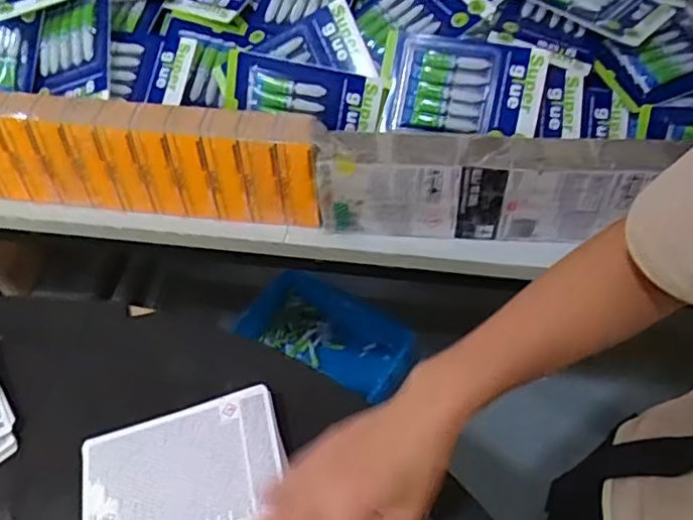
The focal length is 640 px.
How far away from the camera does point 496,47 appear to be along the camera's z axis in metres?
0.656

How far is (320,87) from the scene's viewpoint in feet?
2.196

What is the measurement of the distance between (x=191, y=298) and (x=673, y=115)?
1236 millimetres

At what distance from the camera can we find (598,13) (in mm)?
718

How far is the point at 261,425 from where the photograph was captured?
0.550m

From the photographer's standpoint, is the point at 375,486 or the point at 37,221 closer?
the point at 375,486

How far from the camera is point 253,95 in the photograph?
68.9cm

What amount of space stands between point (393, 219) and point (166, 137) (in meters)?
0.249

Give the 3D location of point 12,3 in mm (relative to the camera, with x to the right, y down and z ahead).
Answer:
(-366, -281, 705)

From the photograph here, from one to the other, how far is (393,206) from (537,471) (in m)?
0.925

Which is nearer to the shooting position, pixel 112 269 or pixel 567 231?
pixel 567 231

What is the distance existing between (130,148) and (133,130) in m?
0.025

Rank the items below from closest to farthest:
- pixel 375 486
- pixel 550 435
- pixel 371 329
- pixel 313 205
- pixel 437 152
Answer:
1. pixel 375 486
2. pixel 437 152
3. pixel 313 205
4. pixel 550 435
5. pixel 371 329

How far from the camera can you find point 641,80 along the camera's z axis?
2.267 feet

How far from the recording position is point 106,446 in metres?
0.563

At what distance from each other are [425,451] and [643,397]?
44.73 inches

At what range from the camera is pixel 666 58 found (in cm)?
70.4

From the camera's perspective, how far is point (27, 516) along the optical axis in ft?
1.760

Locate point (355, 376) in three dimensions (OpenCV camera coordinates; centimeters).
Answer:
(1.9, 26.3, 145.0)

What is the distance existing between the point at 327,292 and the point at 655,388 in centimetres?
75.1

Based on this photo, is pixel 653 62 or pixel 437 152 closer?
pixel 437 152

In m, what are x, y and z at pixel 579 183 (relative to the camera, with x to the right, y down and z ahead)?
(0.221, -0.072, 0.610)

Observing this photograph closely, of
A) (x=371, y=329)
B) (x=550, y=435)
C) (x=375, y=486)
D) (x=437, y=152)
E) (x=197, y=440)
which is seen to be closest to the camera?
(x=375, y=486)
